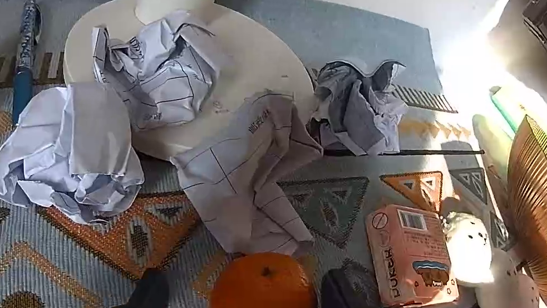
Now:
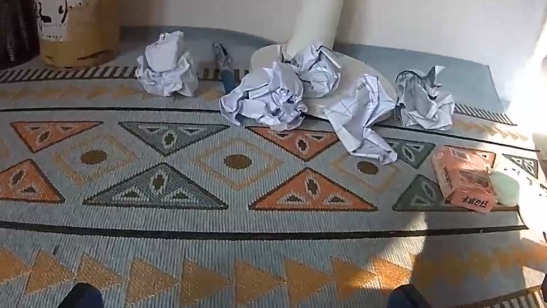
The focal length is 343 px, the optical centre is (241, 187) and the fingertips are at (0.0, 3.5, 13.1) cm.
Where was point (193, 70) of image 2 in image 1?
out of view
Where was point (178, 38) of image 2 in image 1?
out of view
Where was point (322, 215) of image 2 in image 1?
out of view
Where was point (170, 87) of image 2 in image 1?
out of view
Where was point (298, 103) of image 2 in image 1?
[120, 177]
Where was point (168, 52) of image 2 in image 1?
out of view
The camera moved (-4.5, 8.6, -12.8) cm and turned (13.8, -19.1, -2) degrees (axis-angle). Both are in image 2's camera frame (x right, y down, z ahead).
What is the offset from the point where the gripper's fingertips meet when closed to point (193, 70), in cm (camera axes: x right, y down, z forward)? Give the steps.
Match in image 1: out of view, so can't triangulate
Depth by eye ≈ 27.6 cm
Right of the camera ≈ -4.1 cm
Down from the camera ≈ -9.9 cm
From the fingertips = (right, down, depth) − fingertips = (-4.1, -9.9, 27.6) − (0.0, 3.5, 13.1) = (-4.1, -13.4, 14.5) cm
Between the fingers? no
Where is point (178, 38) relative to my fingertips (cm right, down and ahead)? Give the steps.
Match in image 1: out of view, so can't triangulate
Depth by eye ≈ 25.6 cm
Right of the camera ≈ -5.1 cm
Down from the camera ≈ -12.1 cm
From the fingertips = (right, down, depth) − fingertips = (-5.1, -12.1, 25.6) − (0.0, 3.5, 13.1) = (-5.1, -15.6, 12.5) cm
Between the fingers? no
